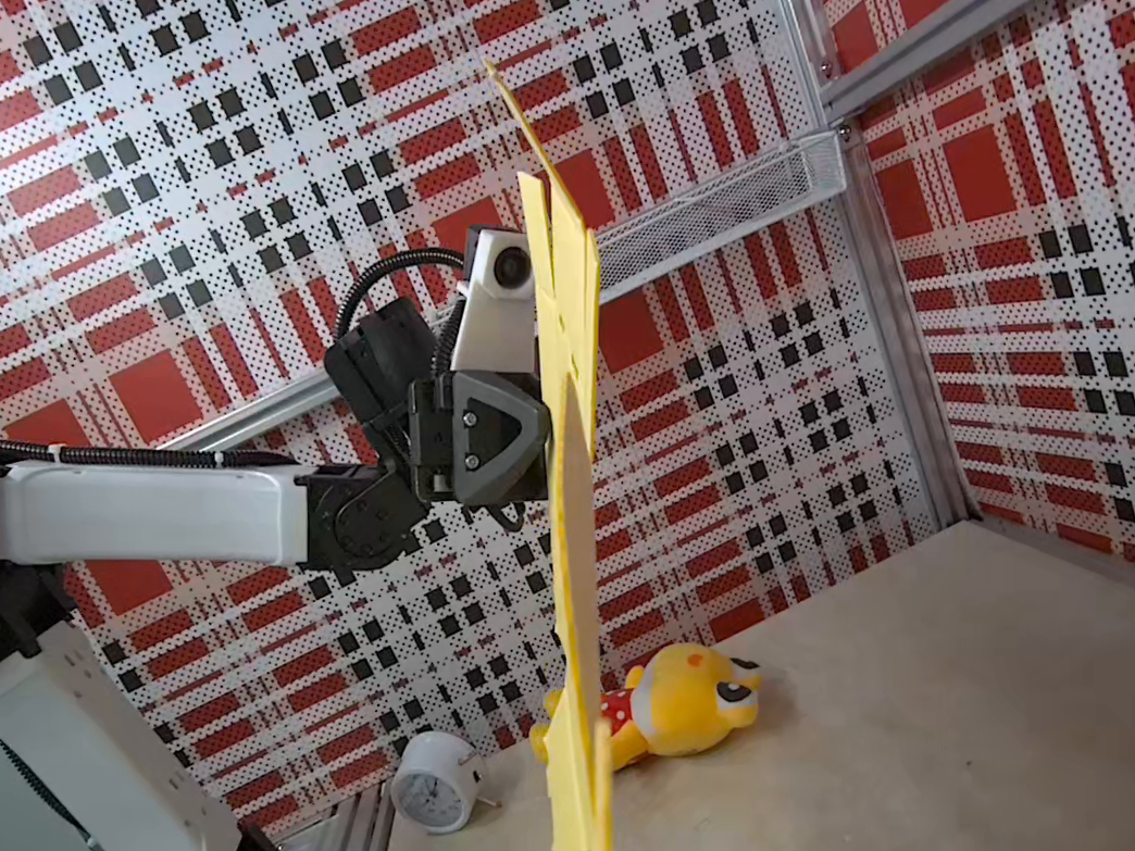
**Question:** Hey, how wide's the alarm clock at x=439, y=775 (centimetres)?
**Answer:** That'd be about 7.8 cm.

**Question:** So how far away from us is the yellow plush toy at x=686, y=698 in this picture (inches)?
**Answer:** It's about 24.5 in away.

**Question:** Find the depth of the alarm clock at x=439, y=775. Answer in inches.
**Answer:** I'd estimate 27.1 in.

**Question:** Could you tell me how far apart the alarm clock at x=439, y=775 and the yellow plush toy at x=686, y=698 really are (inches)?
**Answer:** 9.7 in or so.

